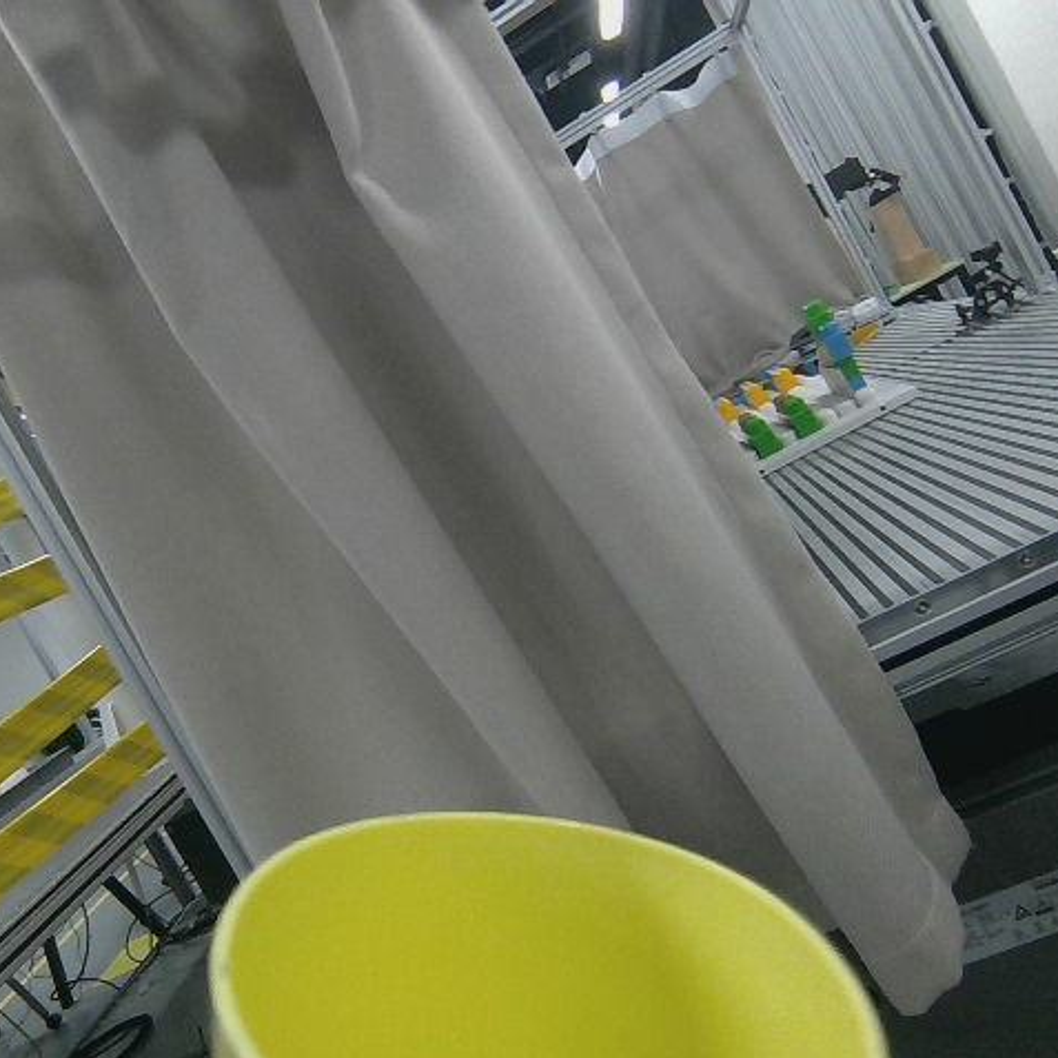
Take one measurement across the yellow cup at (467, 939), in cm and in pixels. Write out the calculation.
Real span ≈ 8.3 cm
Endpoints: (216, 939), (821, 939)
Span in pixels = 821 − 216 = 605 px
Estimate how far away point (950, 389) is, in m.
1.454
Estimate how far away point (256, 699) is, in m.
0.907
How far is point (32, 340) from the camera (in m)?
0.882
